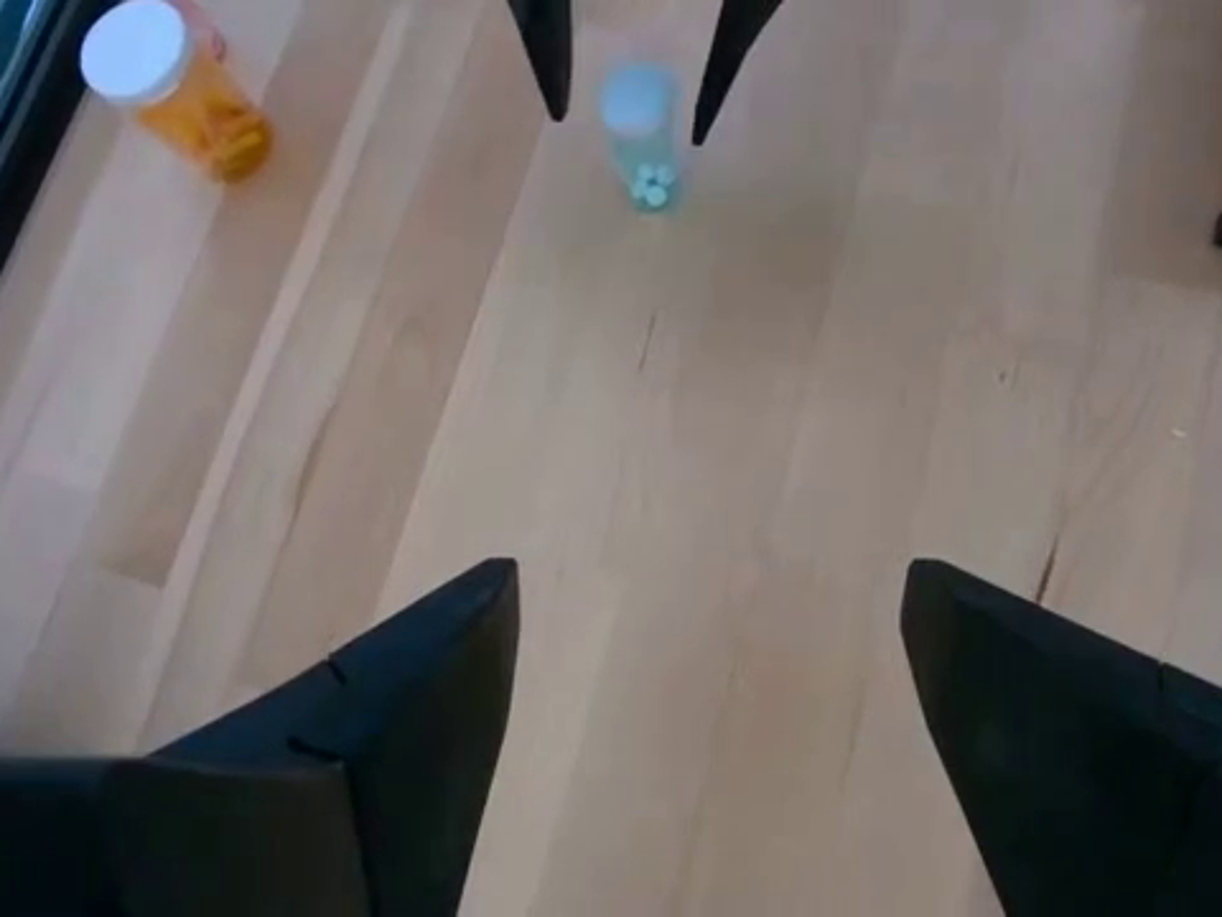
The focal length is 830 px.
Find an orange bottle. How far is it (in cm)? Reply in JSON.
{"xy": [154, 72], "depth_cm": 32.1}
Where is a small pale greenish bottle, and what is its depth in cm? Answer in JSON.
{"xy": [640, 85], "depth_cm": 29.0}
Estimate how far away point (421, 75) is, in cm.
38.2
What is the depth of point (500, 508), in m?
0.327
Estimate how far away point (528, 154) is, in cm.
36.3
